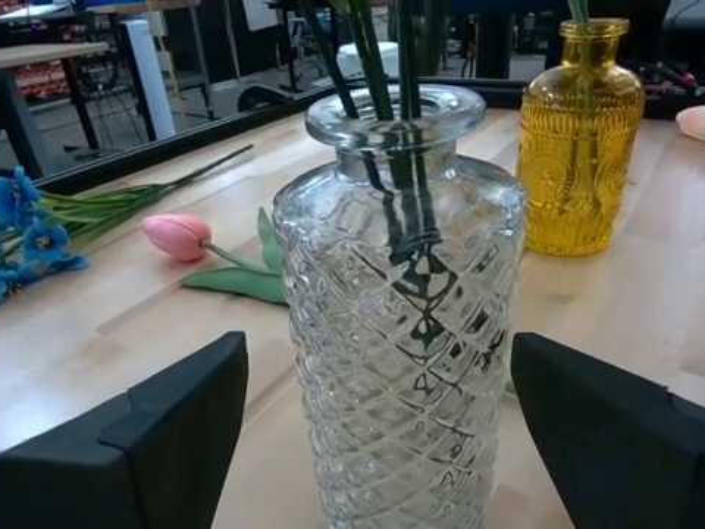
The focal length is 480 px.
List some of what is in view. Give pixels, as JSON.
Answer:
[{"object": "clear cut-glass vase", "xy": [401, 294]}]

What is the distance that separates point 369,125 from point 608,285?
0.225 metres

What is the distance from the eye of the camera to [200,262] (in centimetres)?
32.3

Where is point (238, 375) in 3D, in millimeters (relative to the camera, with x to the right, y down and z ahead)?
(-23, 23, 97)

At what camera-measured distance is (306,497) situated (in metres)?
0.168

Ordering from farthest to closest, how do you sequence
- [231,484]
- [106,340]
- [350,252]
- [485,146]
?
1. [485,146]
2. [106,340]
3. [231,484]
4. [350,252]

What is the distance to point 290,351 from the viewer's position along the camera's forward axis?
0.236 meters

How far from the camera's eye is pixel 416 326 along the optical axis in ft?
0.324

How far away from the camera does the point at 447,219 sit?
95 millimetres

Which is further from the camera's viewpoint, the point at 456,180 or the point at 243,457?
the point at 243,457

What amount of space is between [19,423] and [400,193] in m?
0.211

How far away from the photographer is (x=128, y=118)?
151.21 inches

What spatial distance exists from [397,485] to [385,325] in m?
0.048

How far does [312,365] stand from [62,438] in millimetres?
59

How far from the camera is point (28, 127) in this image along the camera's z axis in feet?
7.406

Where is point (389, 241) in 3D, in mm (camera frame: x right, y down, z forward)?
(7, -4, 92)

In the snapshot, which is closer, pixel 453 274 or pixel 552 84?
pixel 453 274

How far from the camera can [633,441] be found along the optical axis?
69 millimetres
